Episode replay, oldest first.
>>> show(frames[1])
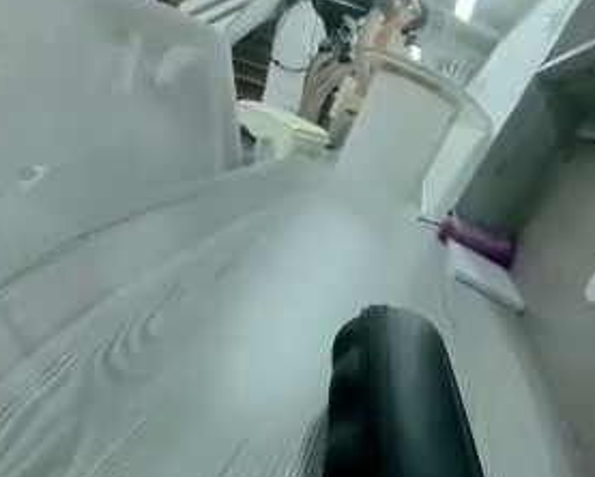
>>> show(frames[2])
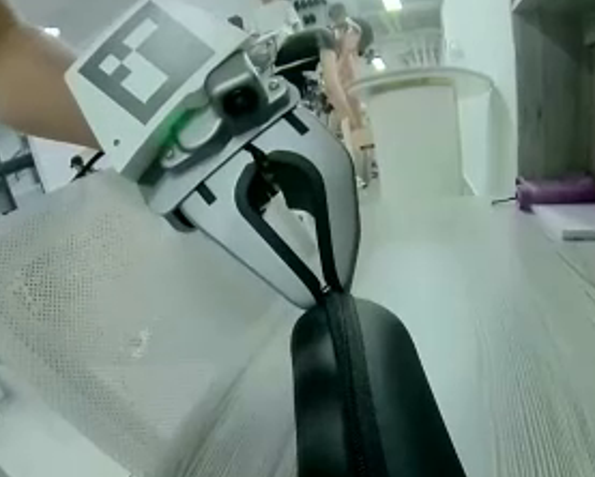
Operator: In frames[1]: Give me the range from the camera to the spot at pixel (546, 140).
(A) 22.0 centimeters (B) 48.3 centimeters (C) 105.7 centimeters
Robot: B
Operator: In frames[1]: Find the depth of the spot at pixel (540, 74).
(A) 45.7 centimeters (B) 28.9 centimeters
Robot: A
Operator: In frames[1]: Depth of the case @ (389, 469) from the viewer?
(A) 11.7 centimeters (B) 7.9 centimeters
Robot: B
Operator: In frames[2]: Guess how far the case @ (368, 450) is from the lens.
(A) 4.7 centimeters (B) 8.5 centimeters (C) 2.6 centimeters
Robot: B
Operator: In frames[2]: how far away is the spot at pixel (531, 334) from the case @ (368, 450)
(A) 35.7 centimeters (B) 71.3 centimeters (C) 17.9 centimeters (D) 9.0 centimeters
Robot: C
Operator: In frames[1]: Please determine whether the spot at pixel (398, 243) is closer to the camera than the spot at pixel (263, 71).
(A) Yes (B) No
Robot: A
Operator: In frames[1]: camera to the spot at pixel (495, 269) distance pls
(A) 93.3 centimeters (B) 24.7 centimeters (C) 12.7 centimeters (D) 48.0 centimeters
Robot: D
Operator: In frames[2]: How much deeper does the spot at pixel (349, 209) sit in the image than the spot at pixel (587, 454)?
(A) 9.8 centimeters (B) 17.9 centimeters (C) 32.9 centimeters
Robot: A
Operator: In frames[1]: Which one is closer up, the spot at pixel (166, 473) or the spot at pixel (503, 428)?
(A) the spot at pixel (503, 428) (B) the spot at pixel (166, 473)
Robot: B
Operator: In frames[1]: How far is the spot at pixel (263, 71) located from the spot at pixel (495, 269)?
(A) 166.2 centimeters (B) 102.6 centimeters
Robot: A
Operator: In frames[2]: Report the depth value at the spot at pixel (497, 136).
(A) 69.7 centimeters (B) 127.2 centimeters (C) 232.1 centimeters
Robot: B
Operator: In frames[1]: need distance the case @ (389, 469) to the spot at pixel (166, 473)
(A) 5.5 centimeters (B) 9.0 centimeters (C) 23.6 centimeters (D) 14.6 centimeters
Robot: B
